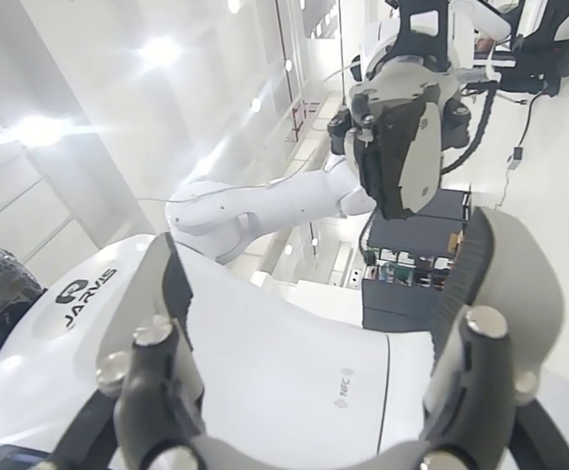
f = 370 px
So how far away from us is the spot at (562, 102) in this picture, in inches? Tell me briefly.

In camera coordinates, the spot at (562, 102) has a depth of 89.7 in.

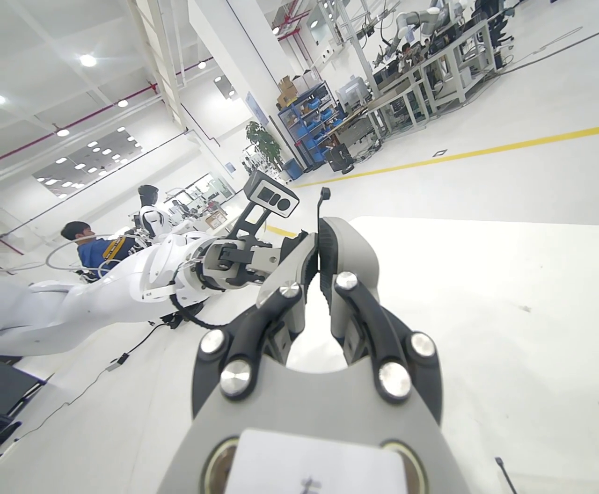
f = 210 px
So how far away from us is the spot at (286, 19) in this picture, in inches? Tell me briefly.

In camera coordinates, the spot at (286, 19) has a depth of 223.7 in.

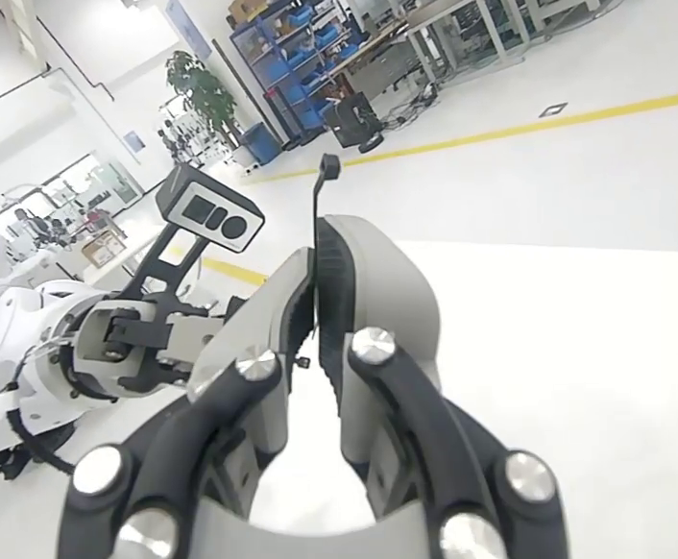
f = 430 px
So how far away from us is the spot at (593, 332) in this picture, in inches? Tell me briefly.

In camera coordinates, the spot at (593, 332) has a depth of 16.5 in.

